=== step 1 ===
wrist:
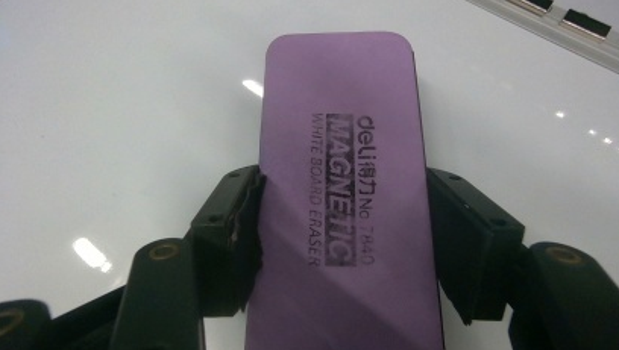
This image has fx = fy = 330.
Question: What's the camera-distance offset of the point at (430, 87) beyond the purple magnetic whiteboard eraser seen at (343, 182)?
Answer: 2.0 inches behind.

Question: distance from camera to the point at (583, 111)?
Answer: Around 5.2 inches.

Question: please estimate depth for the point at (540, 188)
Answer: The camera is 4.8 inches from the point at (540, 188).

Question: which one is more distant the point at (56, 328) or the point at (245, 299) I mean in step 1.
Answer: The farther one is the point at (245, 299).

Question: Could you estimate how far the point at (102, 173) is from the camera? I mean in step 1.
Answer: Looks like 5.2 inches.

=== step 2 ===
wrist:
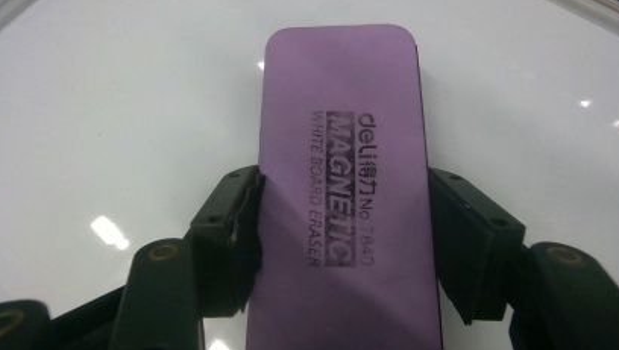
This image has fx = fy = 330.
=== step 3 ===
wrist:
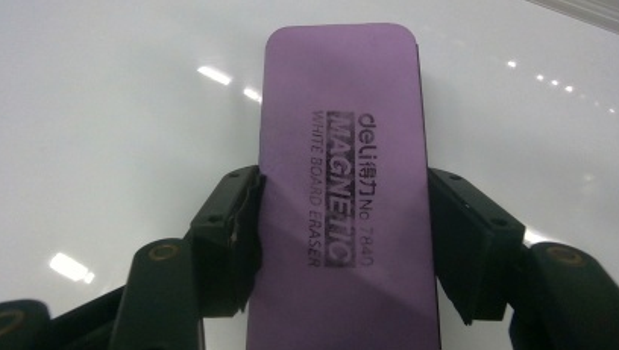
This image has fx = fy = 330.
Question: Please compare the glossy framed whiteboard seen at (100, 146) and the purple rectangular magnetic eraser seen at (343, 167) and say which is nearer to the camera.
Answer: The purple rectangular magnetic eraser, by the look of it.

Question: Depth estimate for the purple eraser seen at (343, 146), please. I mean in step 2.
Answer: About 3.4 inches from the camera.

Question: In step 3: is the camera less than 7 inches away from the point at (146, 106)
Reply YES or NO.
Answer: YES

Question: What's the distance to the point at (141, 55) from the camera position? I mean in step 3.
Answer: About 5.9 inches from the camera.

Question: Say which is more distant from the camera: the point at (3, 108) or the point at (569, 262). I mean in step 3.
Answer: The point at (3, 108), it's more distant.

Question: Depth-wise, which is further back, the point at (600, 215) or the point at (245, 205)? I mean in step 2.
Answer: That's the point at (600, 215).

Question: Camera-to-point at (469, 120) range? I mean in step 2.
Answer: The camera is 5.1 inches from the point at (469, 120).

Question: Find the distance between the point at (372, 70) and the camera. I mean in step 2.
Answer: 3.6 inches.

